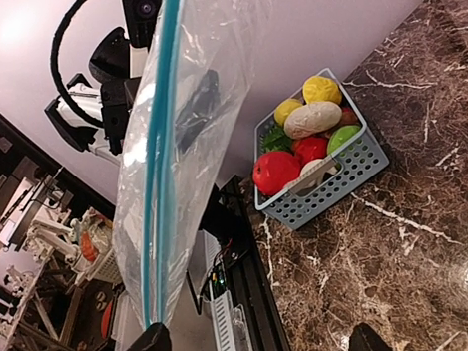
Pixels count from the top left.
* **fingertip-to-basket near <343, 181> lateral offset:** 12.3 centimeters right
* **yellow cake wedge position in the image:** not visible
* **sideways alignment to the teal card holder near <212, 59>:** no teal card holder in this image
